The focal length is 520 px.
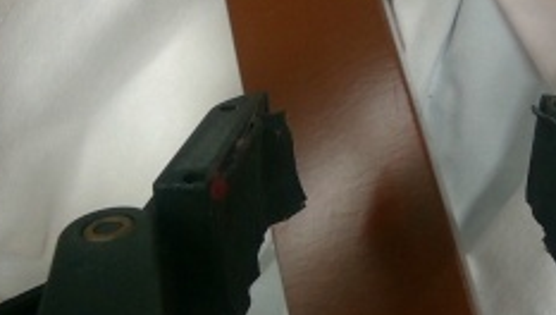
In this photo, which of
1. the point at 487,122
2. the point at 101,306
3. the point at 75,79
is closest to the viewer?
the point at 101,306

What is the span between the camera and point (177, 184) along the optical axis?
7.5 cm

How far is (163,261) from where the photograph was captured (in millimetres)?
73

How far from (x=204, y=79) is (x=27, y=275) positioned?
4.49 inches

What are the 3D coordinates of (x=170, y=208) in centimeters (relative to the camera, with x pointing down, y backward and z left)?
(0.7, -7.6, 1.5)

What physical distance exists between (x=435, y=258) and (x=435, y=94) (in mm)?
93

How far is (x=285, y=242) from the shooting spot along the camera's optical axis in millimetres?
146

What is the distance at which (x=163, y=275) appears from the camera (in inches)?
2.69

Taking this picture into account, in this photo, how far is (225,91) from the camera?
0.757 ft

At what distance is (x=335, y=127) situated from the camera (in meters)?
0.146

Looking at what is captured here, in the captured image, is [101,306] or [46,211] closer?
[101,306]

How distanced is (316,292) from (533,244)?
0.249 ft

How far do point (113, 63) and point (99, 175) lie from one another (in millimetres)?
51

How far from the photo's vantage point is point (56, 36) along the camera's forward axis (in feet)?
0.679

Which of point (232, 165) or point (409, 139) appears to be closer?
point (232, 165)

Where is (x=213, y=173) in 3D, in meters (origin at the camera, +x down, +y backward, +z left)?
(0.002, -0.077, 0.009)

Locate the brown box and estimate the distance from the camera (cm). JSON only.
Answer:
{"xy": [351, 153], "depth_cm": 14.3}

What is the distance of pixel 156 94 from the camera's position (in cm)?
23.4
